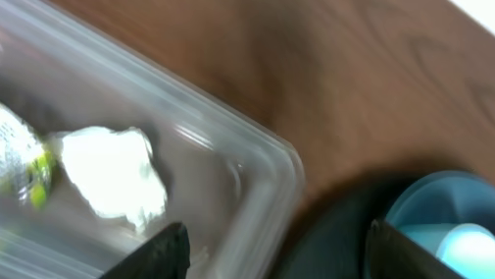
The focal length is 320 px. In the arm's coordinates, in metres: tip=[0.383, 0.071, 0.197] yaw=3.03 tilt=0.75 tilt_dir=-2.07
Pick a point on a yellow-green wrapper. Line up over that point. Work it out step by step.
Yellow-green wrapper: at (9, 162)
Where the gripper would land: (201, 210)
Gap right in the image ~ -0.132 m
Gap up in the image ~ 0.032 m
Image right, in the arm's axes = (cos(yaw), sin(yaw)) = (cos(3.03), sin(3.03)) = (-0.994, 0.111)
Image up, in the arm's axes = (-sin(yaw), cos(yaw)) = (-0.111, -0.994)
Move = gap right * image right + gap up * image up = -0.132 * (-0.994, 0.111) + 0.032 * (-0.111, -0.994) = (0.128, -0.046) m
Target = tip + move = (0.383, 0.071) + (0.128, -0.046) = (0.511, 0.025) m
Distance to move = sqrt(0.128**2 + (-0.046)**2) = 0.136 m
Lined up before moving (within 0.02 m)? 0.136 >= 0.02, so no
